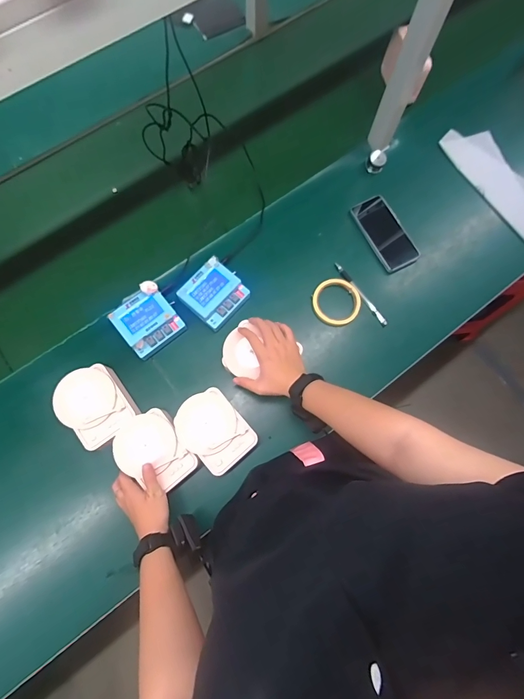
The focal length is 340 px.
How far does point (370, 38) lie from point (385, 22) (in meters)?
0.044

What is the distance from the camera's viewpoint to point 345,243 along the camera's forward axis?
72.2 cm

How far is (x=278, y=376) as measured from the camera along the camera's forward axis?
57.7 cm

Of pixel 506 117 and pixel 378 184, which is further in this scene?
pixel 506 117

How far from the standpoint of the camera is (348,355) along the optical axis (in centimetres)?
68.1

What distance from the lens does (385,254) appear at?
28.95 inches

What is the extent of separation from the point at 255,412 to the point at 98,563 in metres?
0.364

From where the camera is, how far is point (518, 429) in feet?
4.612

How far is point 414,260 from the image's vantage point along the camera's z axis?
0.717 meters

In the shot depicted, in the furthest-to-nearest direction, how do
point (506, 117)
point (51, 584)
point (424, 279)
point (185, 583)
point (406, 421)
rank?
point (506, 117), point (424, 279), point (51, 584), point (185, 583), point (406, 421)

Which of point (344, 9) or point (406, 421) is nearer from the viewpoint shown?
point (406, 421)

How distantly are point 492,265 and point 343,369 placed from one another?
41.0 centimetres

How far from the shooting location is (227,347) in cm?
61.4

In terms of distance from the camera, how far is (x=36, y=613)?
571mm

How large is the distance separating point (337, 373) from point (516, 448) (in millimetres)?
1205

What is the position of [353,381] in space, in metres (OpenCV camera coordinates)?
(0.181, 0.063, 0.683)

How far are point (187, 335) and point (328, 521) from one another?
475 millimetres

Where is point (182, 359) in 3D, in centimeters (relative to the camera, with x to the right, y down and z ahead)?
(-15.2, 1.8, 65.6)

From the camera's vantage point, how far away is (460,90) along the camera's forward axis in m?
1.092

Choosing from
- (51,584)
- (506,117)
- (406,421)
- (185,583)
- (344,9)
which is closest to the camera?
(406,421)

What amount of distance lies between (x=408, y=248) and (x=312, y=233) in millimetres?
203

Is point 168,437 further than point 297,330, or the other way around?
point 297,330

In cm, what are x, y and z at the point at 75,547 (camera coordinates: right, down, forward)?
(-31.7, 33.6, 58.4)
